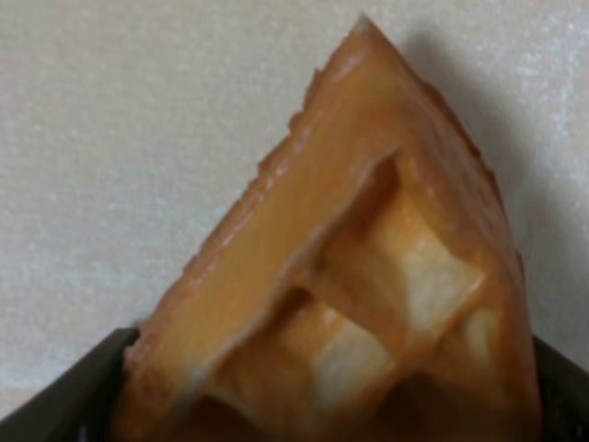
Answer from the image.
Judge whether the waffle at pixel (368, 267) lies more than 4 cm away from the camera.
yep
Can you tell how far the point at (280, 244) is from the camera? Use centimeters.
7.7 cm
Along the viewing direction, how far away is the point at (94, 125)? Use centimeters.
11.0 cm
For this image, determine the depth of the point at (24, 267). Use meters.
0.121 m
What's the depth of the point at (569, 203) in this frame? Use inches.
4.5 in
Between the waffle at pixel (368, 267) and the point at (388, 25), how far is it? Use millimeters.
49 mm
